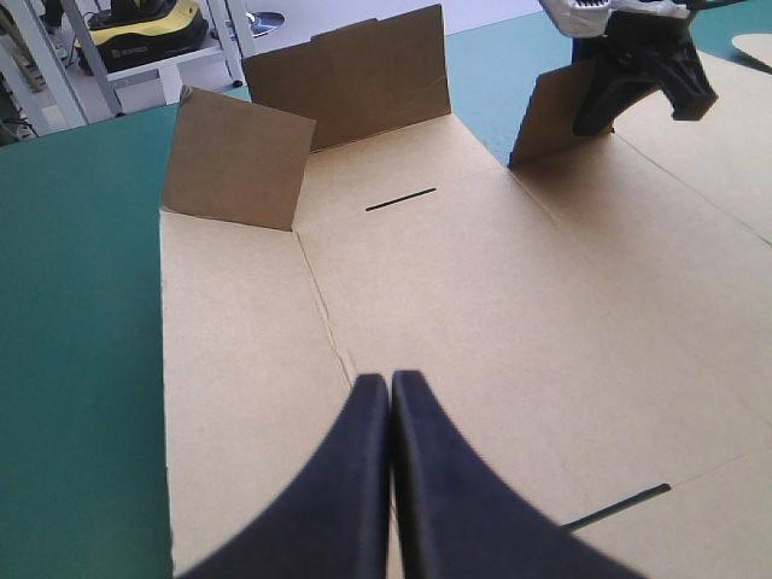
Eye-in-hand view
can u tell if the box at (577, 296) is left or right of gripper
right
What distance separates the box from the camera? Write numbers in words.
thirty-seven centimetres
